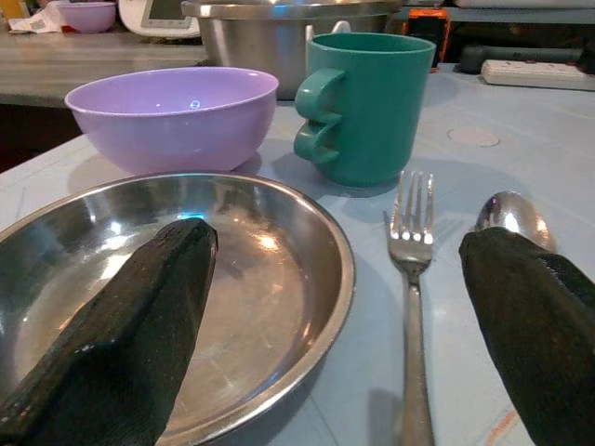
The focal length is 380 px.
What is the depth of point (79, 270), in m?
0.185
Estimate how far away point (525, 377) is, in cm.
7.2
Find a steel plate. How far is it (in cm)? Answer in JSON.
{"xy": [280, 297], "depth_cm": 17.1}
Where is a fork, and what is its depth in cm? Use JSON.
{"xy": [410, 239], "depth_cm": 20.5}
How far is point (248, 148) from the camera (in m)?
0.250
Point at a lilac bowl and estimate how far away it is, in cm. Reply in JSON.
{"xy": [201, 118], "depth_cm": 20.7}
